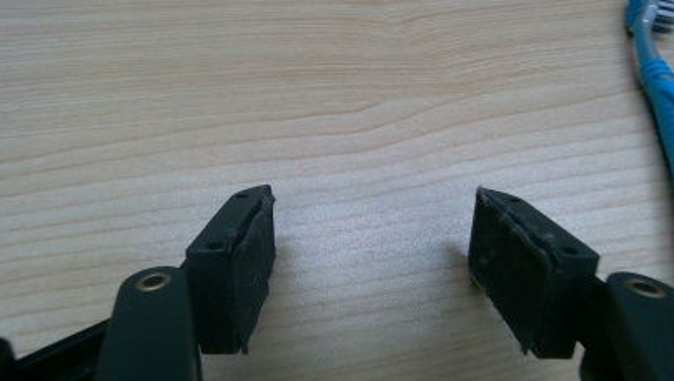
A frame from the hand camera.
distance from camera to point x=230, y=44?

16 cm

How far is point x=550, y=205 from where the picture was taken?

12 cm

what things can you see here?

a blue toothbrush, black gripper fingers, a wooden surface

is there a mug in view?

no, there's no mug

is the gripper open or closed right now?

the gripper is open, with a clear gap between its two fingers.

